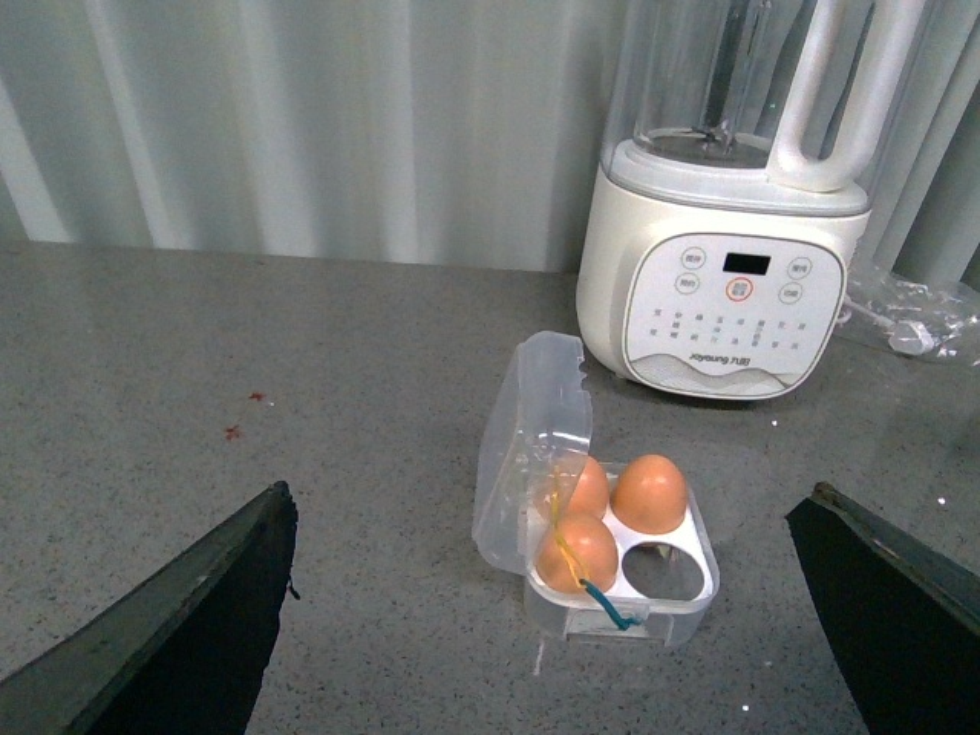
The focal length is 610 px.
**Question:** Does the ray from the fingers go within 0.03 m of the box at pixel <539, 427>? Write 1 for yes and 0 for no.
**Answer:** 0

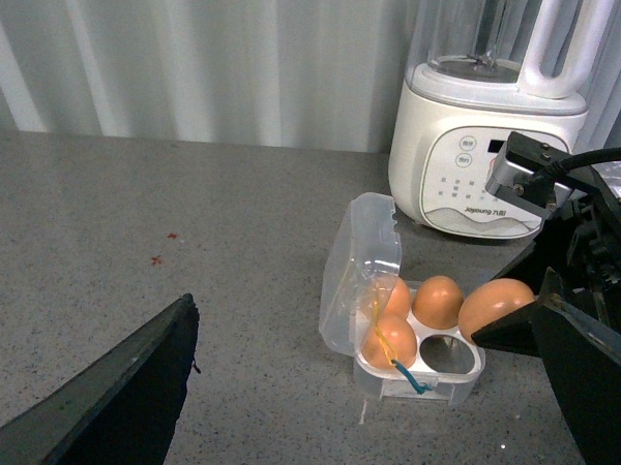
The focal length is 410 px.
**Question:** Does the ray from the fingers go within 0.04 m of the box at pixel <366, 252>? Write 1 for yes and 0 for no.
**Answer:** 0

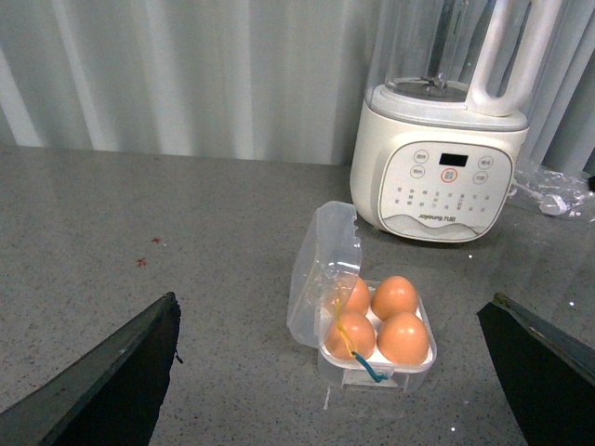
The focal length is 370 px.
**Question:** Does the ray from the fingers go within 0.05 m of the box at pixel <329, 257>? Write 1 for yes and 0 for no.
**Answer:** 0

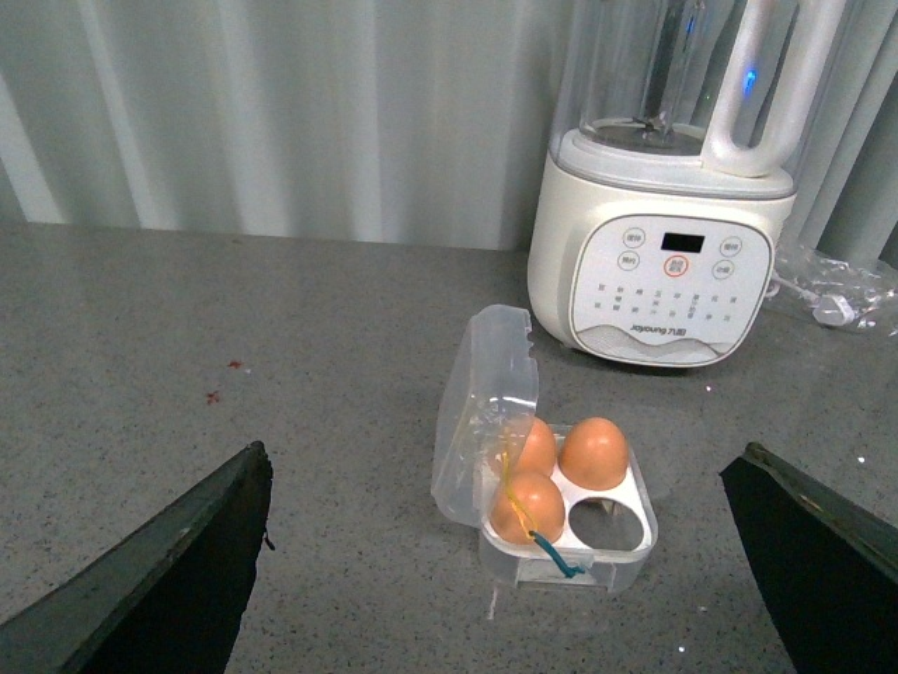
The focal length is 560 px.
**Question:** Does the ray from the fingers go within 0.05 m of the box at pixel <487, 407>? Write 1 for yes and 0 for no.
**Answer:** 0

